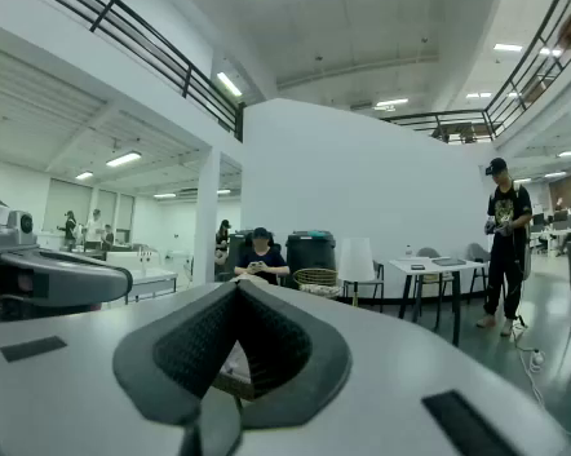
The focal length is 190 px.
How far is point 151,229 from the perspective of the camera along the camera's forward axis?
19.089 ft

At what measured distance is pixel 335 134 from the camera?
302.4 centimetres

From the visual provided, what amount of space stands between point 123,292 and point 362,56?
24.092 ft

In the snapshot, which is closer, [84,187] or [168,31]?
[168,31]

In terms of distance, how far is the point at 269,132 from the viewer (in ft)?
10.883

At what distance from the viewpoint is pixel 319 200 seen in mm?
3079

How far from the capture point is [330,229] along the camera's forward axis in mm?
3024

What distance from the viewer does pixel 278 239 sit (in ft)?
10.577

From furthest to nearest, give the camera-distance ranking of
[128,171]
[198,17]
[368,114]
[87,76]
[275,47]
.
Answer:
1. [368,114]
2. [275,47]
3. [128,171]
4. [198,17]
5. [87,76]

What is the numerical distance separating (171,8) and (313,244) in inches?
174.18

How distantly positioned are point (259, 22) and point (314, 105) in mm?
3151

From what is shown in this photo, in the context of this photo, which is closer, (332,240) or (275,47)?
(332,240)

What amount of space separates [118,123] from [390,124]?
14.070ft

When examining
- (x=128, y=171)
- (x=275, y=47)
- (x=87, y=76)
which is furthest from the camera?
(x=275, y=47)

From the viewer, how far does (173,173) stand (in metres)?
4.400

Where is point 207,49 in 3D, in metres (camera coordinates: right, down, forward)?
(-1.384, -3.513, 2.634)

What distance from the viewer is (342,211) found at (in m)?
2.987

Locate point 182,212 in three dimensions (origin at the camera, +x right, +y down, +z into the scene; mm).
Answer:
(-3424, -430, 5964)

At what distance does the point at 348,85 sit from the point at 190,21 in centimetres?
562.3

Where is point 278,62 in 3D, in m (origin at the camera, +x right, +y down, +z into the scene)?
(0.046, -5.108, 4.817)

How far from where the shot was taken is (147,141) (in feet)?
8.517

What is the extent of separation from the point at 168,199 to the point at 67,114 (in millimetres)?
4637
